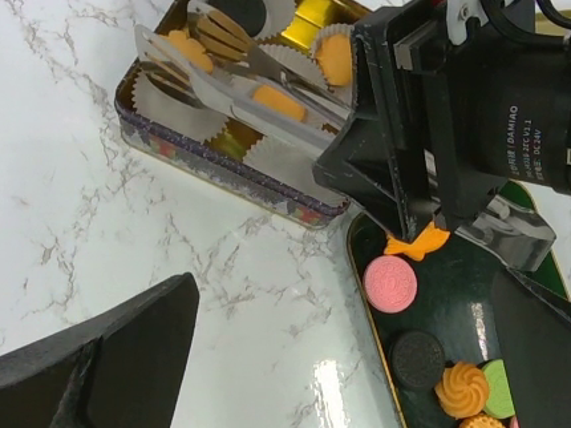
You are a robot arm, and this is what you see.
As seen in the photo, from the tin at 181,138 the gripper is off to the right.
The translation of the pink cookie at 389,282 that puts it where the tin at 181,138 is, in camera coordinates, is 142 mm left, 102 mm up and 63 mm back.
